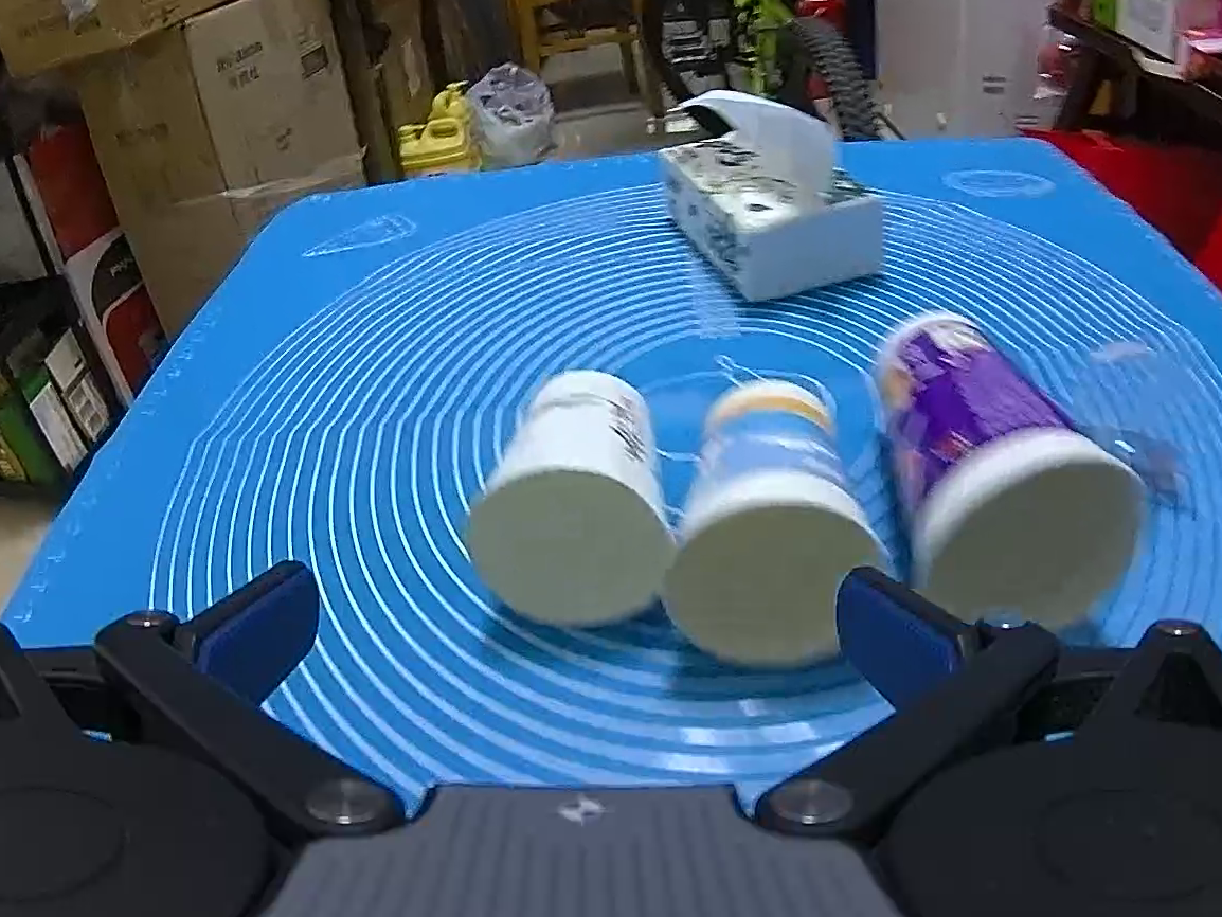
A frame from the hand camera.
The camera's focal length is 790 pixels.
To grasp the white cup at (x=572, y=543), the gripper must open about 6 centimetres.
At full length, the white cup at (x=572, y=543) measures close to 9 centimetres.
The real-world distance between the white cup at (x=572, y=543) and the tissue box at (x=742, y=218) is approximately 22 centimetres.
